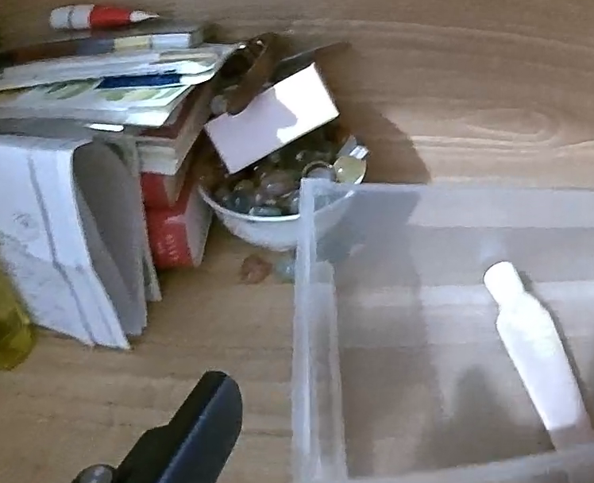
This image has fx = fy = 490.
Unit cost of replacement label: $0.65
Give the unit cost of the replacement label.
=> $0.65
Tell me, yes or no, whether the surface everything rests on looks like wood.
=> Yes, it has a wood-grain look.
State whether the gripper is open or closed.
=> Can't tell from this view.
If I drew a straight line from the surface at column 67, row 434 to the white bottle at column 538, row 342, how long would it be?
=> That's roughly 0.267 m.
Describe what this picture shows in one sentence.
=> A clear plastic bin holding a white bottle sits on a wooden surface beside a bowl of glossy stones and a stack of books and papers, with a dark gripper part in the foreground.
